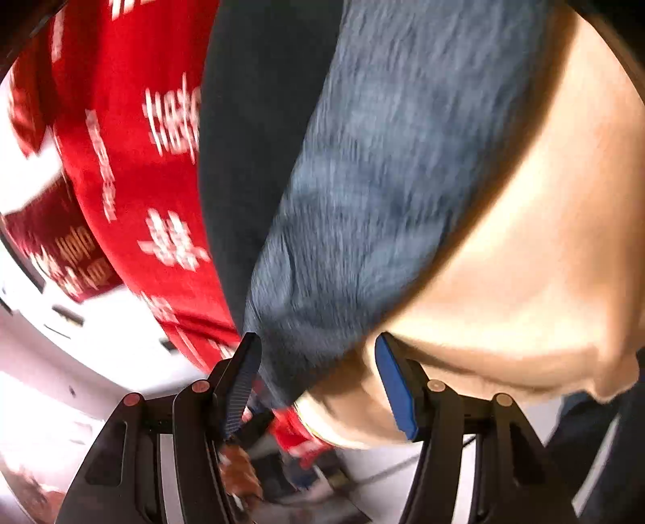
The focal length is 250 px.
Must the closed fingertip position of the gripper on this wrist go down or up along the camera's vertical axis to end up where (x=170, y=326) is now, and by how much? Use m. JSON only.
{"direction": "down", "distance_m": 0.201}

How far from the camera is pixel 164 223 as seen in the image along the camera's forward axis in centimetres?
54.4

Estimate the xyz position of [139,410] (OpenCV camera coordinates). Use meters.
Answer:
(-0.053, 0.040, 0.051)

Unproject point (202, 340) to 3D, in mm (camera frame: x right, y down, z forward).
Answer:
(-568, 328, 1107)

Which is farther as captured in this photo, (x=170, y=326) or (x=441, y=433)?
(x=170, y=326)

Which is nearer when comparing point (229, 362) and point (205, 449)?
point (205, 449)

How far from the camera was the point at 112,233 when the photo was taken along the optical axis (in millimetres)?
543

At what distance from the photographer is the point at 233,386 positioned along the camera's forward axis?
0.074m

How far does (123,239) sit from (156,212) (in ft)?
0.602

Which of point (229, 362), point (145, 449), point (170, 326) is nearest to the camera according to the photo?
point (145, 449)

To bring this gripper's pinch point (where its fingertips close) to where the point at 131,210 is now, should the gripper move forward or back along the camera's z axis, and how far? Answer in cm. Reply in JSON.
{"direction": "forward", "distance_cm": 36.9}

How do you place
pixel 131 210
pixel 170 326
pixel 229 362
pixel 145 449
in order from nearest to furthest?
pixel 145 449 < pixel 229 362 < pixel 131 210 < pixel 170 326

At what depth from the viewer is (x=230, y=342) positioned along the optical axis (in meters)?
1.149

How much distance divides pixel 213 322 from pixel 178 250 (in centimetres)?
46.2

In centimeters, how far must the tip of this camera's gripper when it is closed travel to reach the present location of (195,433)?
8.7

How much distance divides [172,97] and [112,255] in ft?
1.868

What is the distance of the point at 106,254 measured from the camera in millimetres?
600

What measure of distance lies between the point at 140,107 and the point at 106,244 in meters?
0.479

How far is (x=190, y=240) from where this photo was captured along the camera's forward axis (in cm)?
59.4

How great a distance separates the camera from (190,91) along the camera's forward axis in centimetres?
30.2

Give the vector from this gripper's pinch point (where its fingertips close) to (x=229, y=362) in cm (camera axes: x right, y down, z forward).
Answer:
(-3.4, -0.3, -4.4)

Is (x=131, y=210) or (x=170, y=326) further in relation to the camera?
(x=170, y=326)

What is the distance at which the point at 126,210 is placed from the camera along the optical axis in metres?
0.495

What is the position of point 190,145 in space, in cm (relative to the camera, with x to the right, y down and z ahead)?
(-25.9, -26.4, 41.2)

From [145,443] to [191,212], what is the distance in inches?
22.98

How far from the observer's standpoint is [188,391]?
2.53 inches

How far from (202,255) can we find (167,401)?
2.121 feet
